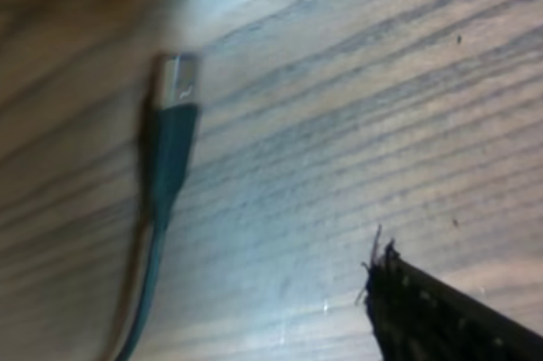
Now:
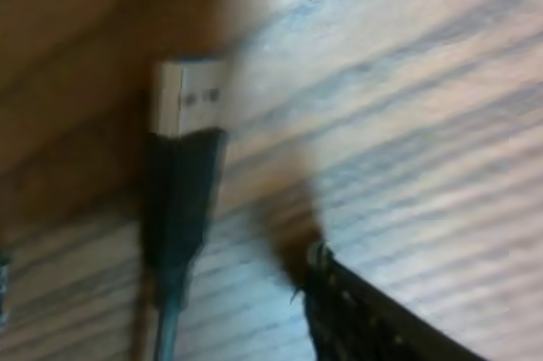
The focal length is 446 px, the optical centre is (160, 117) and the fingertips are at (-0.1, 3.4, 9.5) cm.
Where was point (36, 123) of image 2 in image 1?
[72, 97]
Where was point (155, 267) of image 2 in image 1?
[148, 197]
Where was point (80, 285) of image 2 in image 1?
[95, 215]
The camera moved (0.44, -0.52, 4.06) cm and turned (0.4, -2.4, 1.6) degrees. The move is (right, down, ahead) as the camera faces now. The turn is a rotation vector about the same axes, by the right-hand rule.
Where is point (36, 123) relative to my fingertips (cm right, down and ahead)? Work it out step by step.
Same point in image 1: (72, 97)
Lens distortion: small
With the camera's turn undone = (72, 97) rotated by (-0.4, 2.4, -1.6) degrees = (91, 102)
Disparity in x = 91 - 36 = 55 px
Pixels from centre = 91 - 160 = -69 px
Depth = (focal length · move right - pixels from centre · move ahead) / disparity = (446 · 0.44 - (-69) · 4.06) / 55 = (196.24 - (-280.14)) / 55 = 476.38 / 55 = 8.7 cm
Right of the camera = (x - centre x) · depth / focal length = (36 - 160) · 8.7 / 446 = -2.4 cm
Down from the camera = (y - centre y) · depth / focal length = (123 - 117) · 8.7 / 446 = 0.1 cm
Offset = (right, down, depth) - fingertips = (-2.4, 0.1, 8.7) - (-0.1, 3.4, 9.5) = (-2.3, -3.3, -0.8) cm
Between the fingers? no
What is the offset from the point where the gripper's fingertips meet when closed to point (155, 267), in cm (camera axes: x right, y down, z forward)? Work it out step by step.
Same point in image 1: (148, 197)
Lens distortion: small
With the camera's turn undone = (148, 197) rotated by (-0.4, 2.4, -1.6) degrees = (169, 200)
Disparity in y = 200 - 267 = -67 px
Pixels from centre = 200 - 117 = 83 px
Depth = (focal length · move down - pixels from centre · move ahead) / disparity = (446 · (-0.52) - 83 · 4.06) / (-67) = (-231.92 - 336.98) / (-67) = -568.9 / (-67) = 8.5 cm
Right of the camera = (x - centre x) · depth / focal length = (155 - 160) · 8.5 / 446 = -0.1 cm
Down from the camera = (y - centre y) · depth / focal length = (267 - 117) · 8.5 / 446 = 2.9 cm
Offset = (right, down, depth) - fingertips = (-0.1, 2.9, 8.5) - (-0.1, 3.4, 9.5) = (0.0, -0.5, -1.0) cm
Between the fingers? yes
